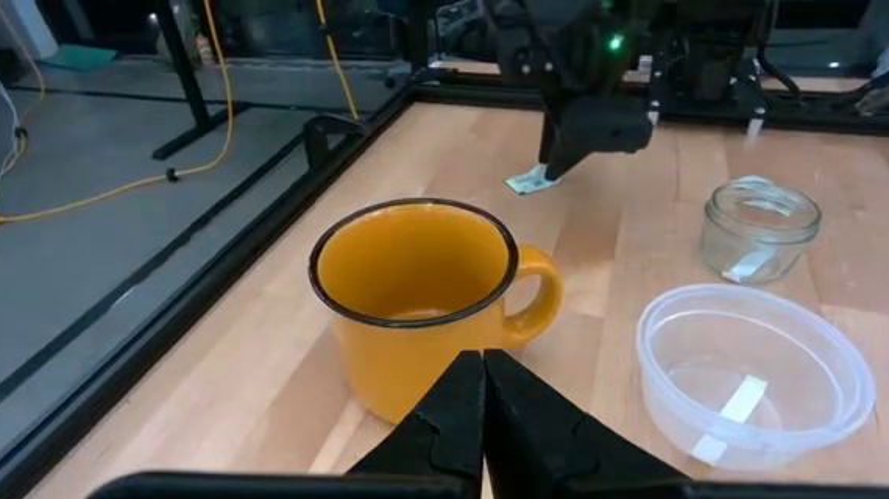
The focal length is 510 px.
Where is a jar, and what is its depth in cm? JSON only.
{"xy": [763, 217], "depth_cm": 37.7}
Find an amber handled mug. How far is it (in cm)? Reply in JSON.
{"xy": [420, 262], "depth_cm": 32.4}
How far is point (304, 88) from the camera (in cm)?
326.8
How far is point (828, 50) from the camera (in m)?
0.812
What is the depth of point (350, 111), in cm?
290.8
